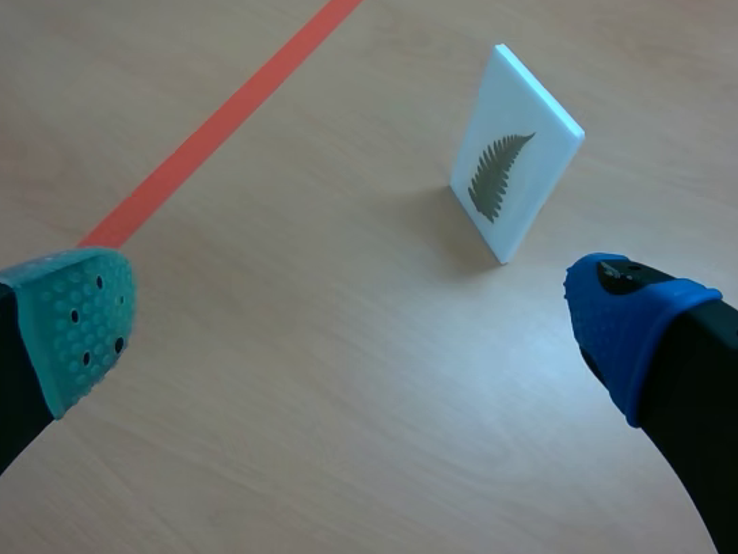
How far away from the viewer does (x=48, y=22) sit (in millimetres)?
384

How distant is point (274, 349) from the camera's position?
29.7 cm

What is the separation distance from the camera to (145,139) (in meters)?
0.348

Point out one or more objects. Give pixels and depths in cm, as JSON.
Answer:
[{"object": "fern card", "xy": [512, 170], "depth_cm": 26.8}]

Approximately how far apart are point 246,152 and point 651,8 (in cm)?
37.0

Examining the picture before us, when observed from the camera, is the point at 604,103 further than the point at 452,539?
Yes

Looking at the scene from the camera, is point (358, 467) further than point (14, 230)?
No

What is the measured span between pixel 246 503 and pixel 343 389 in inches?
2.86

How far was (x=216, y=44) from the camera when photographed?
15.19 inches

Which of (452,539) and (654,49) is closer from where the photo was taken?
(452,539)

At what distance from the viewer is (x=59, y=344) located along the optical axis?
0.092m

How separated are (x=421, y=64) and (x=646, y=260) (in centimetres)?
21.3

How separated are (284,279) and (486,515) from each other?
0.168 m

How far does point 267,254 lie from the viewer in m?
0.320

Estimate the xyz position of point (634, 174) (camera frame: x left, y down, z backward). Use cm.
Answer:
(-18.7, -7.2, -36.1)

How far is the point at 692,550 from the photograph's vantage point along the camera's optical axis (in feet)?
0.867

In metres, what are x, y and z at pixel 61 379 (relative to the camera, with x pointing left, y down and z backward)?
(0.052, 0.017, -0.094)

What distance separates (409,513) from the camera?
266 millimetres
